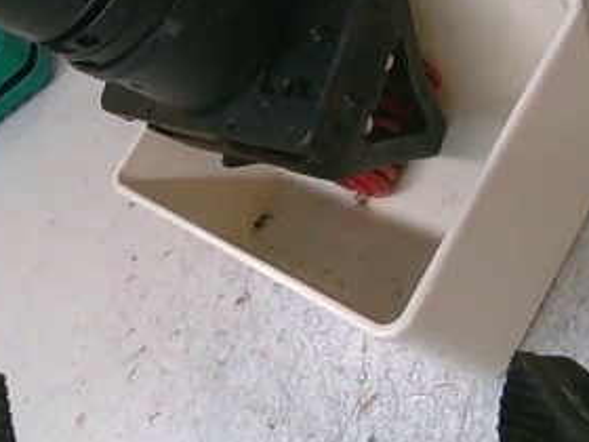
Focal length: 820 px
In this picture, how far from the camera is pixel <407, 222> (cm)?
About 30.6 centimeters
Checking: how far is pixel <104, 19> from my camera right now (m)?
About 0.188 meters
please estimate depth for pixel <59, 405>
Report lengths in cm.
About 37.4 centimeters
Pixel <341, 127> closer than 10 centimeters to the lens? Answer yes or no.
No
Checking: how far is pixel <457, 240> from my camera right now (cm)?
About 20.6 centimeters
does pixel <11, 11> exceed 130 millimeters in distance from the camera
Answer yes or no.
Yes
